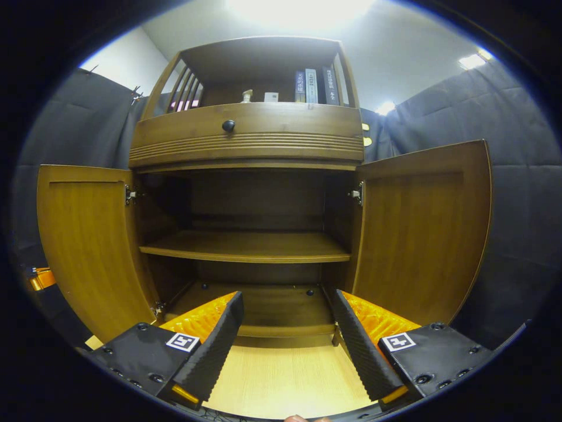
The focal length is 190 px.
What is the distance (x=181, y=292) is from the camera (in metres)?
0.606

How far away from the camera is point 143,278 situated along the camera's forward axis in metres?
0.394

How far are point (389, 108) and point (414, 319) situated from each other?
1488 millimetres

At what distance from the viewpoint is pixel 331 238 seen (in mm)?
571

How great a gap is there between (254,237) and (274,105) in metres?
0.441

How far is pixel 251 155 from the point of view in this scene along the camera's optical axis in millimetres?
353

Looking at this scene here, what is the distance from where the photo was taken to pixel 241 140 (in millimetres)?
351

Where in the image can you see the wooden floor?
(288, 375)

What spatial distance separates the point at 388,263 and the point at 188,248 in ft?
1.530

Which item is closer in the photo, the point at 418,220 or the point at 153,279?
the point at 418,220

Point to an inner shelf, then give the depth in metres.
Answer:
(247, 246), 0.495 metres

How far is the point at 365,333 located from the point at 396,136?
52.44 inches

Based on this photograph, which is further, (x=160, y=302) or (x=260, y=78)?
(x=260, y=78)

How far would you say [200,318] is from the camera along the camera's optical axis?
0.095 m

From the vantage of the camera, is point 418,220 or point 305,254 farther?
point 305,254

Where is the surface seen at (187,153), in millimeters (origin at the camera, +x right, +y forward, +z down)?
(-199, 347, -139)

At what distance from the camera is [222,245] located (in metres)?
0.496

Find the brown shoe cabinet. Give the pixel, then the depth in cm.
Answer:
[247,135], 35.1 cm

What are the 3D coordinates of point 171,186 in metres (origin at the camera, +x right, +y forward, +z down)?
(-0.392, 0.585, -0.100)

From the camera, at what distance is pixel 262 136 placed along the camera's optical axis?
35.2cm
